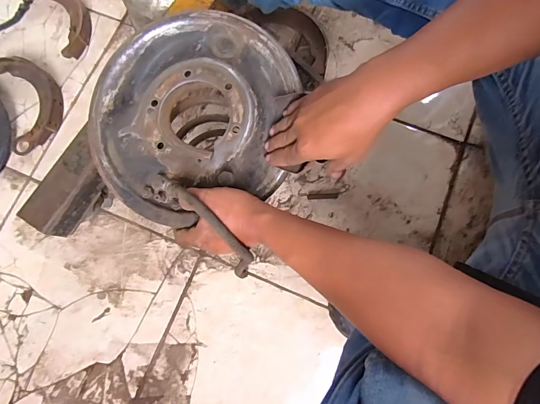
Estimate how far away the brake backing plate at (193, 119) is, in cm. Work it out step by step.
Edge pixels: (189, 12), (189, 228)
Physical span: about 26.8 cm
Span in pixels = 228 - 12 = 216 px
Focal length: about 360 px
Distance = focal length * physical span / span in pixels = 360 * 26.8 / 216 = 44.7 cm
